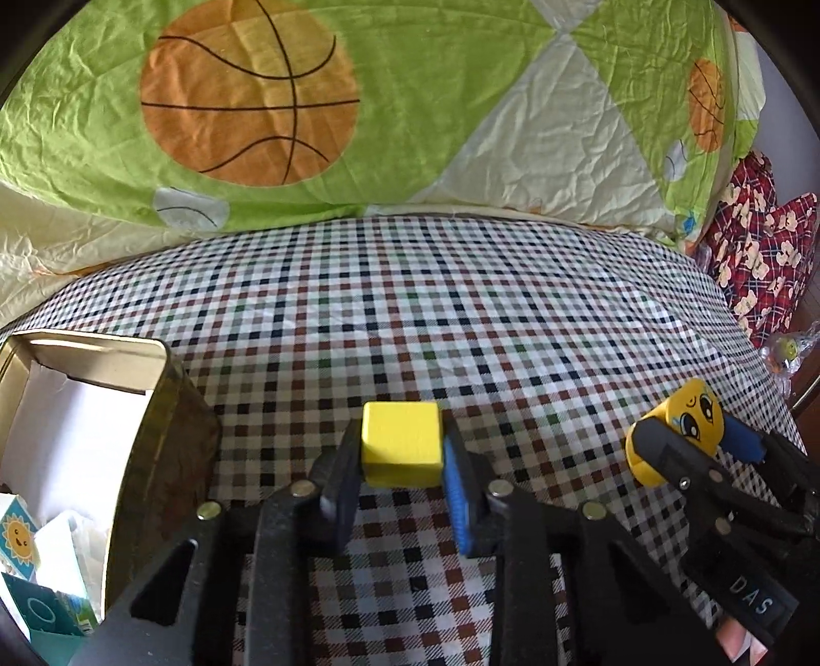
Operator: Can you tell how far the box at pixel x=155, y=486 is from the camera?
Robot: ~0.071 m
Operator: the yellow cube at pixel x=403, y=454 how wide
Robot: ~0.027 m
Operator: What distance is there between the yellow cube at pixel x=403, y=454 and the green basketball-print quilt at pixel x=198, y=116?
Robot: ~0.233 m
